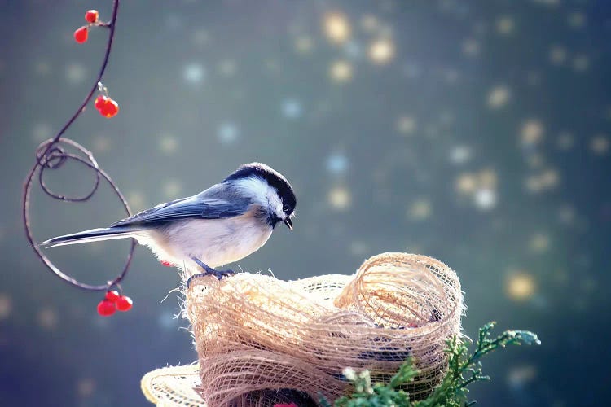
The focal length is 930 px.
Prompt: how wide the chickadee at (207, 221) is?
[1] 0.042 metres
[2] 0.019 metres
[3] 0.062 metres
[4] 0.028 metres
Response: 1

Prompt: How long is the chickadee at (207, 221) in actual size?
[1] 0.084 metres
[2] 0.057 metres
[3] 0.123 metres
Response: 3

